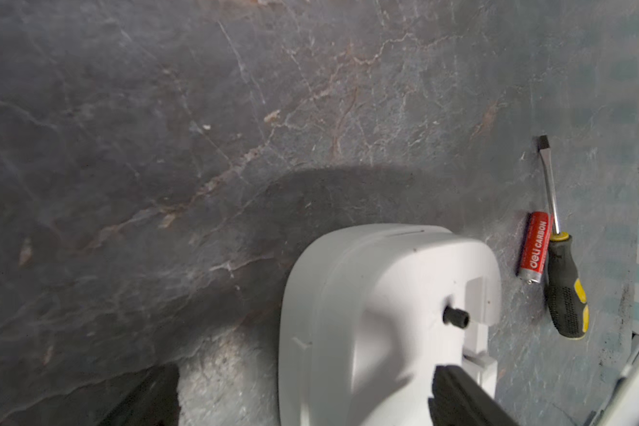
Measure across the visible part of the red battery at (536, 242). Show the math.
Physical size ≈ 4.8 cm
Opposite edges: (528, 281), (543, 212)
Apparent size = √((543 − 528)² + (281 − 212)²) = 71 px
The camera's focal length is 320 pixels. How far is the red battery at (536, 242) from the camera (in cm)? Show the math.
Depth = focal length × physical size / apparent size = 320 × 4.8 / 71 = 21.6 cm
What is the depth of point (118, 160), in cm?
8.6
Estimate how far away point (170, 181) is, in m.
0.095
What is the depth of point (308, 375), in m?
0.104
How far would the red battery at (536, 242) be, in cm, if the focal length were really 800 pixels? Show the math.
Depth = focal length × physical size / apparent size = 800 × 4.8 / 71 = 54.1 cm
